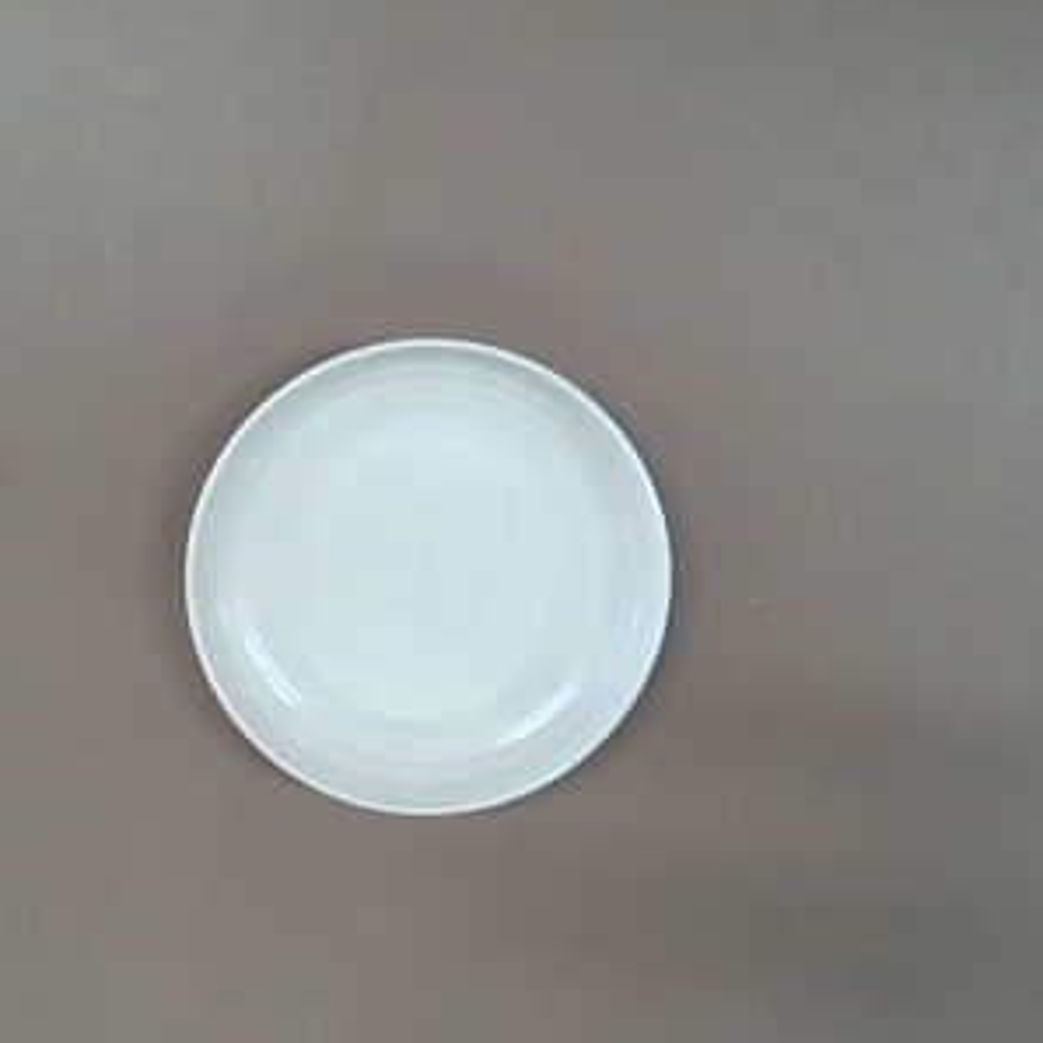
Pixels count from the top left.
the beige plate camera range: 57.4 cm.
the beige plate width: 20.0 cm.
